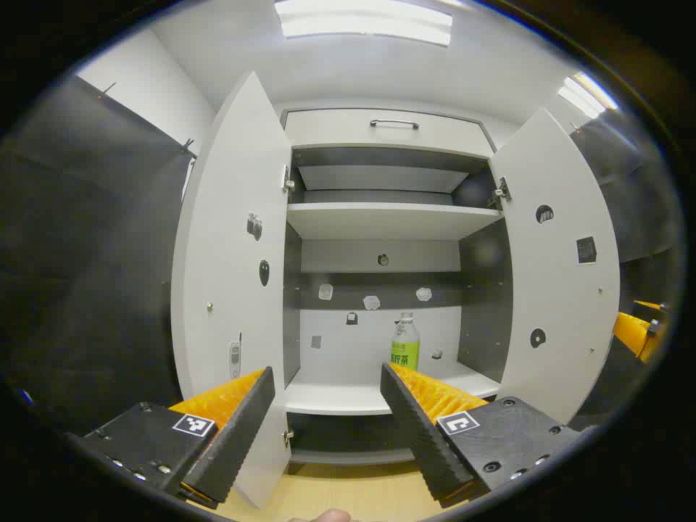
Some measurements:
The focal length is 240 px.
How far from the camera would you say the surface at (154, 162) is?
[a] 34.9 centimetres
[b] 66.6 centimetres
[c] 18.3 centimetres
b
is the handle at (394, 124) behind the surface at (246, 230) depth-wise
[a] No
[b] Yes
b
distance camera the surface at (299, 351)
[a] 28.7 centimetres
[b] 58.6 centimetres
b
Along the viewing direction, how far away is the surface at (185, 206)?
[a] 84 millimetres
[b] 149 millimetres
b
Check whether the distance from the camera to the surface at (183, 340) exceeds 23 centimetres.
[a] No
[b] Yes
a
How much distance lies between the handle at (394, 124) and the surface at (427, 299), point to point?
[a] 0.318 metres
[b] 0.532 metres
b
